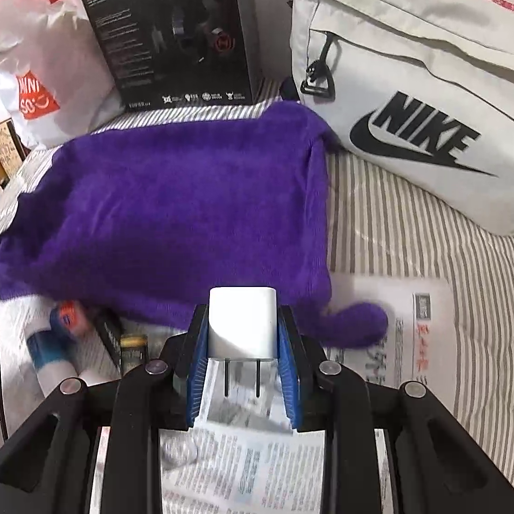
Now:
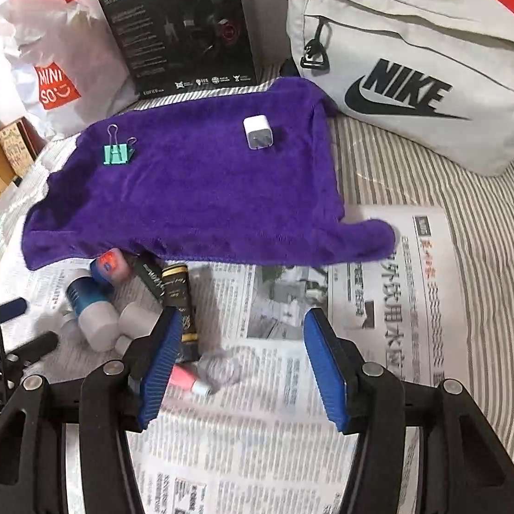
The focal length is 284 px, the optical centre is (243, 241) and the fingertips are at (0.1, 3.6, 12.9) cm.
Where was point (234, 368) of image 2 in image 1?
[191, 449]
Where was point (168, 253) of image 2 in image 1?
[132, 310]
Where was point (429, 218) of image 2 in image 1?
[431, 297]
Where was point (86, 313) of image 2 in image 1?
[45, 368]
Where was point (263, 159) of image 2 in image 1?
[246, 202]
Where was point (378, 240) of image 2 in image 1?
[366, 330]
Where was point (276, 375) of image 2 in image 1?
[234, 462]
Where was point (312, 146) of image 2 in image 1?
[305, 192]
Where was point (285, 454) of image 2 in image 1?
out of view
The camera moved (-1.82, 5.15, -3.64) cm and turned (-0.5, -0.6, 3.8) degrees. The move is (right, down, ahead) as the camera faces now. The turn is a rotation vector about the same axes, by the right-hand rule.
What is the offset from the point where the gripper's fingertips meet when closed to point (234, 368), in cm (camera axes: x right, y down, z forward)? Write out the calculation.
Same point in image 1: (191, 449)
Lens distortion: too large to triangulate
Depth ≈ 19.4 cm
Right of the camera ≈ -0.7 cm
Down from the camera ≈ 9.3 cm
From the fingertips = (right, down, depth) - fingertips = (-0.7, 9.3, 19.4) - (0.1, 3.6, 12.9) = (-0.8, 5.7, 6.5) cm
Between the fingers? no
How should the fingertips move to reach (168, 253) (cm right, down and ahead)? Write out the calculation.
Same point in image 1: (132, 310)
Lens distortion: too large to triangulate
Depth ≈ 24.6 cm
Right of the camera ≈ -6.7 cm
Down from the camera ≈ 1.1 cm
From the fingertips = (right, down, depth) - fingertips = (-6.7, 1.1, 24.6) - (0.1, 3.6, 12.9) = (-6.8, -2.5, 11.7) cm
Between the fingers? no
